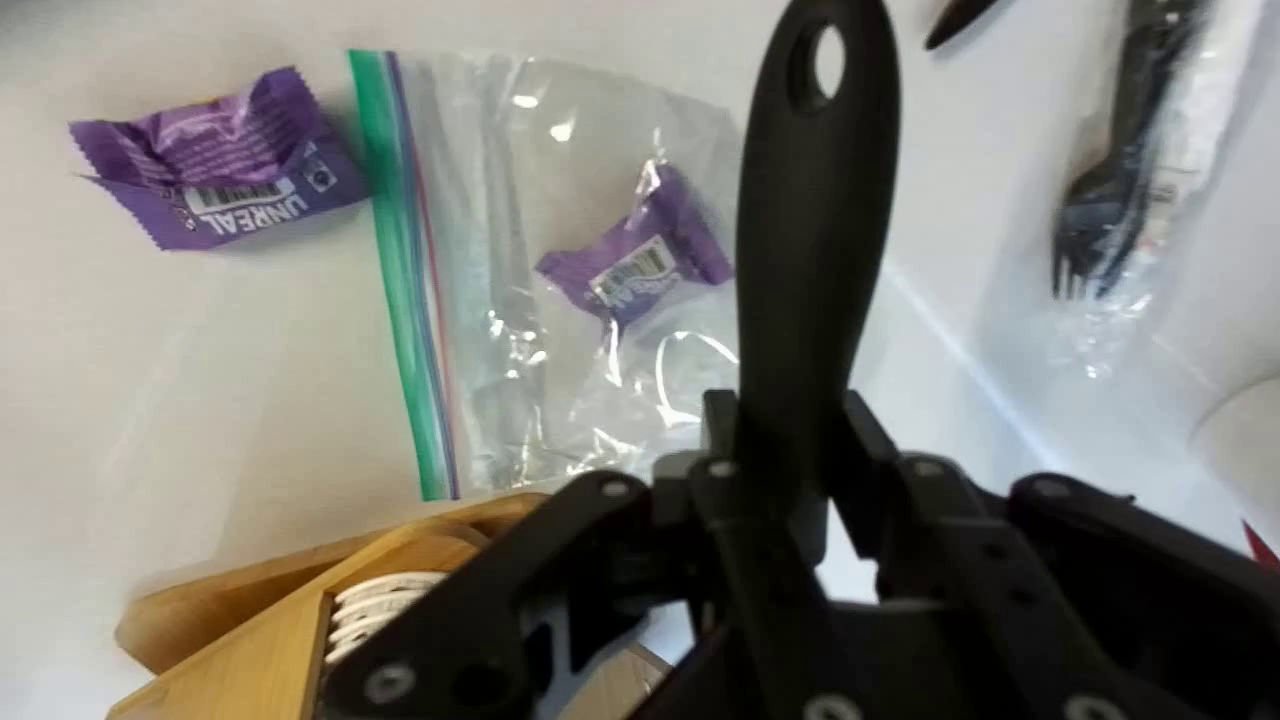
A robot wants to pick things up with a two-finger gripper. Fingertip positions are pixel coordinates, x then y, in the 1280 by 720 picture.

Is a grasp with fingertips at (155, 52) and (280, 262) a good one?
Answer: Yes

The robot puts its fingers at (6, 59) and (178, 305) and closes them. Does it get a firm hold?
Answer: No

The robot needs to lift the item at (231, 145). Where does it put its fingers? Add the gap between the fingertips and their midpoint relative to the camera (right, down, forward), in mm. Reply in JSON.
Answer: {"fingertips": [[175, 61], [284, 251]], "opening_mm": 64, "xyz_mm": [-128, -62, 230]}

